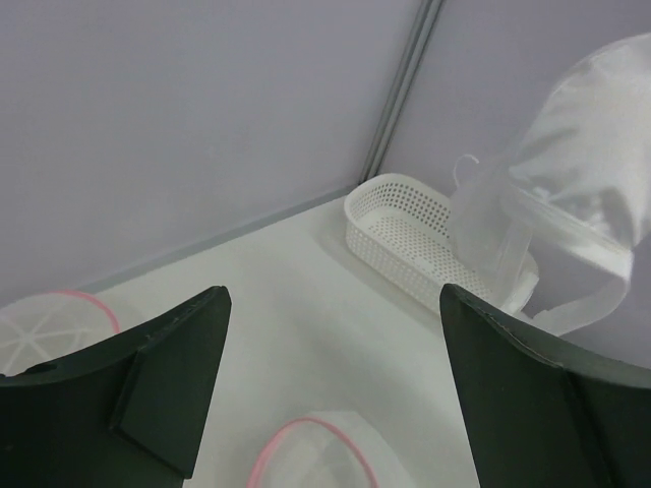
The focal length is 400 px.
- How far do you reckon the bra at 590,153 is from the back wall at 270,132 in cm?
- 52 centimetres.
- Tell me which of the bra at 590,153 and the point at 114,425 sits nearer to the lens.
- The point at 114,425.
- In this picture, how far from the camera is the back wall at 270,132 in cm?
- 66 centimetres.
